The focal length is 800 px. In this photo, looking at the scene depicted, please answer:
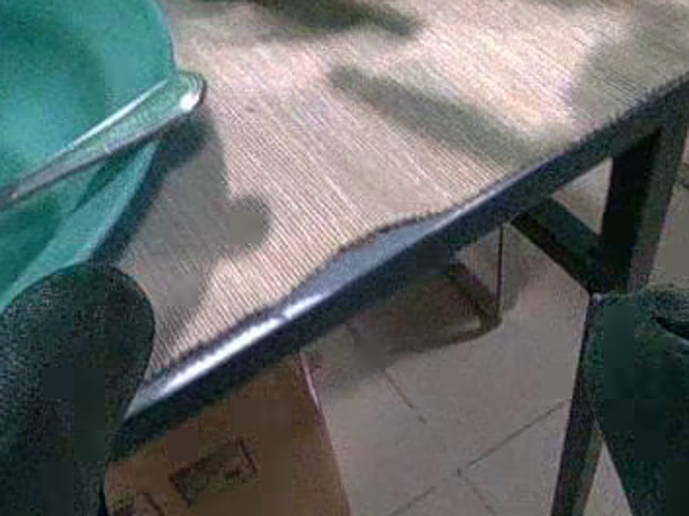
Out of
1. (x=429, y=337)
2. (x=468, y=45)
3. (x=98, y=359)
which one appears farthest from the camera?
(x=429, y=337)

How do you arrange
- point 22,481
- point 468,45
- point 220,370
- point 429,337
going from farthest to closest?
point 429,337
point 468,45
point 220,370
point 22,481

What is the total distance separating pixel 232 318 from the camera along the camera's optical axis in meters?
0.20

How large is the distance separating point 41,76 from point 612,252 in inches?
12.90

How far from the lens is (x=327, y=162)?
0.23 metres

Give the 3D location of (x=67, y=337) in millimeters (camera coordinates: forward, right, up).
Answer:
(79, -28, -8)

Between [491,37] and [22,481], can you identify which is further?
[491,37]

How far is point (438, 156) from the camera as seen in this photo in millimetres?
230

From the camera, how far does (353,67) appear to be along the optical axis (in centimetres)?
25.9

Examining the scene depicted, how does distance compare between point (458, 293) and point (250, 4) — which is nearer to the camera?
point (250, 4)

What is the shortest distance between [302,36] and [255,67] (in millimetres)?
21

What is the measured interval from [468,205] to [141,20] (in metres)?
0.11

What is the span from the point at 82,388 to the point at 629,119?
19.8cm

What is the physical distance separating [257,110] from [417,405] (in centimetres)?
67.1

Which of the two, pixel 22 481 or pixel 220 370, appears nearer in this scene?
pixel 22 481

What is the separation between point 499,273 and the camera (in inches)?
37.27

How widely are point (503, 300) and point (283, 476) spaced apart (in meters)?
0.45

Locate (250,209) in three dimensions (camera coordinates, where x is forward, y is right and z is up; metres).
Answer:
(0.224, -0.027, 0.014)

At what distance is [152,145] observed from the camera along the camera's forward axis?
0.20 m

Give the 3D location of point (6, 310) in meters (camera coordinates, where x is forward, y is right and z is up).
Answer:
(0.083, -0.036, -0.006)

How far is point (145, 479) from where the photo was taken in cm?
47.4

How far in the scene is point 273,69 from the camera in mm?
262

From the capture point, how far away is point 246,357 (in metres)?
0.20
